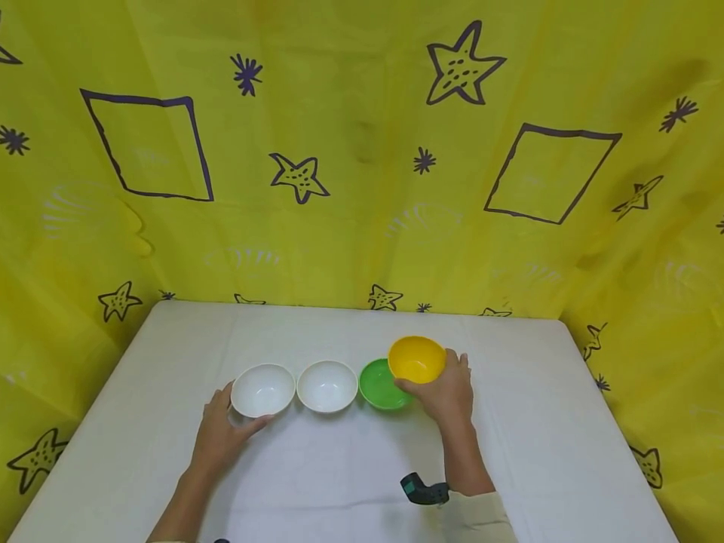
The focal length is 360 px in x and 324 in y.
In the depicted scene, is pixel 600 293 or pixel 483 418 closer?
pixel 483 418

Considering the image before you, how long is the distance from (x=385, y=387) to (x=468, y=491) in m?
0.29

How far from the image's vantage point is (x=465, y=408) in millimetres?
514

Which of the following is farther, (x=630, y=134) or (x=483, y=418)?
(x=483, y=418)

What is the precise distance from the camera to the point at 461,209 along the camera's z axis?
628 millimetres

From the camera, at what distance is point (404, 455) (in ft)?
2.05

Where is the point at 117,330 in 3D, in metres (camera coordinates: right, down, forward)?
(-0.513, 0.138, 0.768)

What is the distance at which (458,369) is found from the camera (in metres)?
0.57

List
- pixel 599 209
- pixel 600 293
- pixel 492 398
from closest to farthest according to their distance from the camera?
pixel 599 209 < pixel 492 398 < pixel 600 293

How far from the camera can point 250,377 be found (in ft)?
2.17

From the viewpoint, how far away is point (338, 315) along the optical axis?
86.9 cm

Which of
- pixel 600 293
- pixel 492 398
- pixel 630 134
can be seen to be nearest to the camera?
pixel 630 134

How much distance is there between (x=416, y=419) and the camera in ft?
2.21

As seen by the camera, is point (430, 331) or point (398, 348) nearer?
point (398, 348)

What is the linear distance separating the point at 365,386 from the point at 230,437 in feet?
0.83

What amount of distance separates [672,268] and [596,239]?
5.18 inches

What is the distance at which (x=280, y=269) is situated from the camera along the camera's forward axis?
2.516ft

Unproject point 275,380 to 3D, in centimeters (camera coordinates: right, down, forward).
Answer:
(-15.6, 22.0, 65.5)

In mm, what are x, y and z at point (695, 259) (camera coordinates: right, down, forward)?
(542, -22, 557)

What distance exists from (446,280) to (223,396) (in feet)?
1.65

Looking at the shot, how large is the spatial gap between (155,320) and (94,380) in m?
0.17

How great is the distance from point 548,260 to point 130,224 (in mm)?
814

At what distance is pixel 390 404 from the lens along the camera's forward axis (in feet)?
2.29
